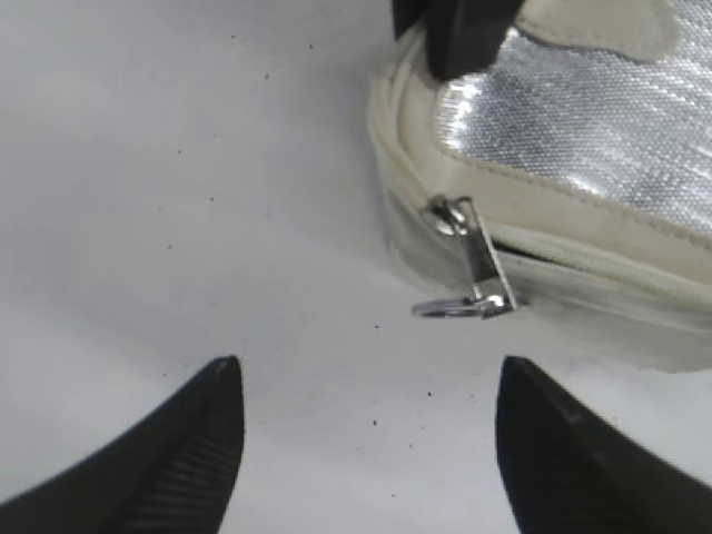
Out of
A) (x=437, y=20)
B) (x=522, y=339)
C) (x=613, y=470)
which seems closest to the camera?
(x=613, y=470)

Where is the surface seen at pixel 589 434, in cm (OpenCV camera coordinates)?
(3.6, 2.9, 8.5)

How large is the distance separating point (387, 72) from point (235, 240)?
0.16m

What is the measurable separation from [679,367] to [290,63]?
22.6cm

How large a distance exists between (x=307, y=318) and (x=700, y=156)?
0.18 meters

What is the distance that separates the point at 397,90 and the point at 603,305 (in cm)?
7.1

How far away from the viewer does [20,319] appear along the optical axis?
0.900 feet

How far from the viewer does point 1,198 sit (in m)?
0.29

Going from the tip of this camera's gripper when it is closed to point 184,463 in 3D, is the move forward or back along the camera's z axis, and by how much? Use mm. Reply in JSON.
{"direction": "back", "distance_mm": 35}

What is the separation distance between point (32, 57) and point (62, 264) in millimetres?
117

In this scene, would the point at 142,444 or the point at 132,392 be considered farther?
the point at 132,392

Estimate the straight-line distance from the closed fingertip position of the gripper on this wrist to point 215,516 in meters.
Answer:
0.04

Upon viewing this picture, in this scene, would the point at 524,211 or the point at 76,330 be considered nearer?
the point at 524,211

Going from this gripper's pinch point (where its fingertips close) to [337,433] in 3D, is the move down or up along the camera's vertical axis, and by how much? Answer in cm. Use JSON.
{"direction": "down", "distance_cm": 5.4}

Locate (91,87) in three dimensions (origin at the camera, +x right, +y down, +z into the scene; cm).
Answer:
(-14.1, -8.6, 29.5)

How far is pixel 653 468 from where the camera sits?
7.6cm

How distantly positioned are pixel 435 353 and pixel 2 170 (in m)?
0.24

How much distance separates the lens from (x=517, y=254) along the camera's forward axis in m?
0.13

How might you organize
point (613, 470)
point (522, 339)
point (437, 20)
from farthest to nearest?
point (522, 339)
point (437, 20)
point (613, 470)

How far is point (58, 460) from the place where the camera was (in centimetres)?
26.1

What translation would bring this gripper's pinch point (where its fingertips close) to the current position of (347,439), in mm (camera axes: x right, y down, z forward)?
(-6, 57, 134)

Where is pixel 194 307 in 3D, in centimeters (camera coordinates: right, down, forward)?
(-8.0, 2.9, 27.0)

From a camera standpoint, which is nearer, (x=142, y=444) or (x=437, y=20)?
(x=142, y=444)

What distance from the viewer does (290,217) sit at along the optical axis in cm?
27.5

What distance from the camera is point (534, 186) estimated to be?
0.429 feet

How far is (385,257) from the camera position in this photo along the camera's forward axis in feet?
0.88

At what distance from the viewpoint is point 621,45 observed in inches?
5.49
